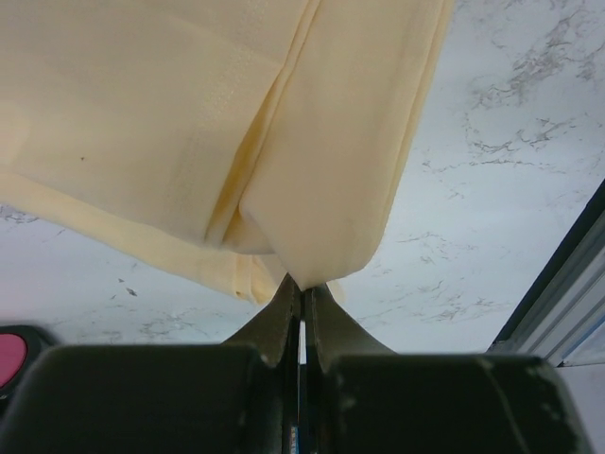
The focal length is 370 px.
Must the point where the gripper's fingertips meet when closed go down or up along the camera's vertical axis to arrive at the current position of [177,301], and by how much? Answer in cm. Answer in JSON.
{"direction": "down", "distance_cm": 3.9}

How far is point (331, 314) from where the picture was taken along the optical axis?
96 mm

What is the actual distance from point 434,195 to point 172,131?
0.156 metres

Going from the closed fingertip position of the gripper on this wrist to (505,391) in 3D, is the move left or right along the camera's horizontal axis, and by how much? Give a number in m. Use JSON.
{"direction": "right", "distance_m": 0.019}

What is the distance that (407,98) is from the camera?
6.29 inches

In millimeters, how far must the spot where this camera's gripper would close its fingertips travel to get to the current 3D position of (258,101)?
84

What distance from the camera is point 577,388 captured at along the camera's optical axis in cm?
43.2

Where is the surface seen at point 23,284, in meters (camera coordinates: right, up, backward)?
(-0.204, -0.040, -0.263)

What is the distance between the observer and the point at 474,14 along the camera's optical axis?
15.7 centimetres

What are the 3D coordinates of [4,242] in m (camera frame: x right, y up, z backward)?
(-0.192, -0.009, -0.232)

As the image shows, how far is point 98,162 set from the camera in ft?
0.613

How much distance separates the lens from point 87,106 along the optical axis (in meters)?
0.170

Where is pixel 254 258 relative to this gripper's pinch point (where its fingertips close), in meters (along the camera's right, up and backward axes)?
(-0.034, -0.002, -0.102)

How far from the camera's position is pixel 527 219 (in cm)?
25.5

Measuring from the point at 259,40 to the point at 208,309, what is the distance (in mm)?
218

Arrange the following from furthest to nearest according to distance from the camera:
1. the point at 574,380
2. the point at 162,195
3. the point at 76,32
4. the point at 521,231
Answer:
the point at 574,380, the point at 521,231, the point at 162,195, the point at 76,32

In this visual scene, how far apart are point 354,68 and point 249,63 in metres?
0.047

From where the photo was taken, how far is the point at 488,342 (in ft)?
1.282

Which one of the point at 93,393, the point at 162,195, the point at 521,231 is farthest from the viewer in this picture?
the point at 521,231

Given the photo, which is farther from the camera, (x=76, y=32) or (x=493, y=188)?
(x=493, y=188)

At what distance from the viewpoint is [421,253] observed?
273 millimetres

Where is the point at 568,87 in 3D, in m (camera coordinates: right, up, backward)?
(0.132, 0.071, -0.185)

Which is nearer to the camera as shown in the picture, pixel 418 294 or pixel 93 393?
pixel 93 393

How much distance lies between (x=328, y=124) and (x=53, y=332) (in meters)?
0.302

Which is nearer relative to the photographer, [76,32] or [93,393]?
[93,393]

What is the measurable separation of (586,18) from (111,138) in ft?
0.739

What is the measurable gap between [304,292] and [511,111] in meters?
0.156
